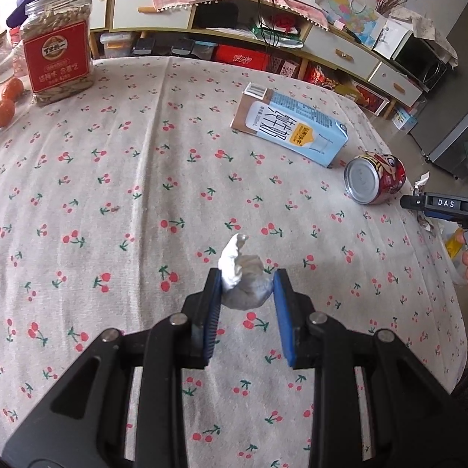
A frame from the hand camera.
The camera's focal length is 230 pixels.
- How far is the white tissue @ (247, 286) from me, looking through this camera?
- 0.116 m.
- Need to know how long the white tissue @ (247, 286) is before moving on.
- 0.043 m.
